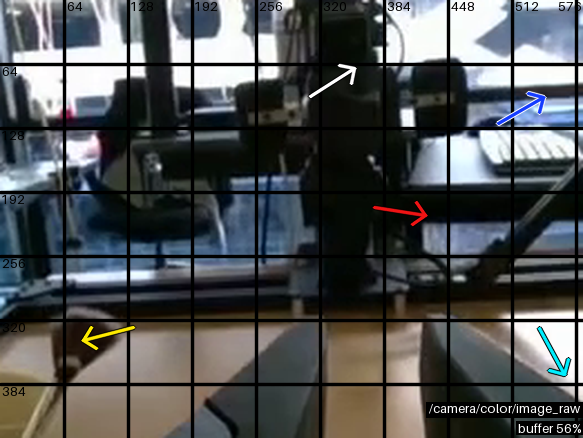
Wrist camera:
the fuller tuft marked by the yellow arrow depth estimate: 38 centimeters
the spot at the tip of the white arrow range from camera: 61 centimeters
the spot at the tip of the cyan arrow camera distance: 57 centimeters
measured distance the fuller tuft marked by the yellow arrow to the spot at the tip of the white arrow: 34 centimeters
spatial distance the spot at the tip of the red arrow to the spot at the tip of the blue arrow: 234 centimeters
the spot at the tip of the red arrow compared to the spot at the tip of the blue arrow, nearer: The spot at the tip of the red arrow
